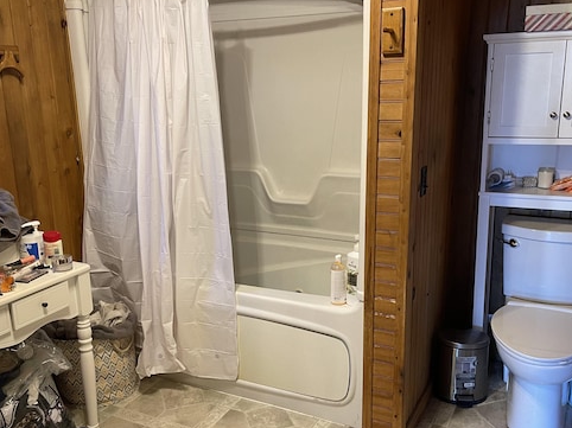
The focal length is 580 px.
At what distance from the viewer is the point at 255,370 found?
8.60ft

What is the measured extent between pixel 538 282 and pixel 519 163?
1.91ft

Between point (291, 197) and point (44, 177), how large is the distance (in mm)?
1331

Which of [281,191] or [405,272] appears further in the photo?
[281,191]

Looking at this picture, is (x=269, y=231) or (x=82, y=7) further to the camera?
(x=269, y=231)

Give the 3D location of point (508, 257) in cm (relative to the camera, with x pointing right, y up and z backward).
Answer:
(104, -21, -270)

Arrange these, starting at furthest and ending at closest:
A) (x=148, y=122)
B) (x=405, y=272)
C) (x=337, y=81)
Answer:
(x=337, y=81) → (x=148, y=122) → (x=405, y=272)

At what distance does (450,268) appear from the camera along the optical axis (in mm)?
2953

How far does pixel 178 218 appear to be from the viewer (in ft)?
8.30

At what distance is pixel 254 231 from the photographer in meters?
3.46

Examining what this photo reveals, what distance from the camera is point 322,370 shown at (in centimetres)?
245

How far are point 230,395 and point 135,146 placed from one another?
122 centimetres

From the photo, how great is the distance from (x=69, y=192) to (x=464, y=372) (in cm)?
201

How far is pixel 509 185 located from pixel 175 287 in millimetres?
1634

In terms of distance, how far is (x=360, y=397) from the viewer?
2.39 metres

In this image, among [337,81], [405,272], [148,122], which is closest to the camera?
[405,272]

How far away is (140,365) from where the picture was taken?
2685mm

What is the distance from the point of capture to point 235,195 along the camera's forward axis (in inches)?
137

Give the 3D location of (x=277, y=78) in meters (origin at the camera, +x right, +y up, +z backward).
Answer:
(-0.05, 0.76, -3.29)

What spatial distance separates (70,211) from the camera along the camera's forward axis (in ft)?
9.14

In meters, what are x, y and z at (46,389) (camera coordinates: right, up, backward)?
(-0.93, -0.68, -2.26)

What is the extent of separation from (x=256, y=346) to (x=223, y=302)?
0.82ft

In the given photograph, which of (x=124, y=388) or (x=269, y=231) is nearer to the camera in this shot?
(x=124, y=388)
